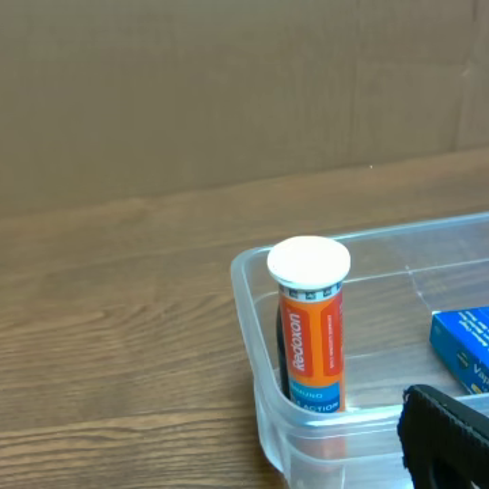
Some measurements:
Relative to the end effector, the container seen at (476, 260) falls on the right.
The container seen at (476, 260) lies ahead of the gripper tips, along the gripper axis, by 0.177 meters.
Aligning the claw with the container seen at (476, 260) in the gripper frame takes 0.184 meters right and 0.059 meters down.
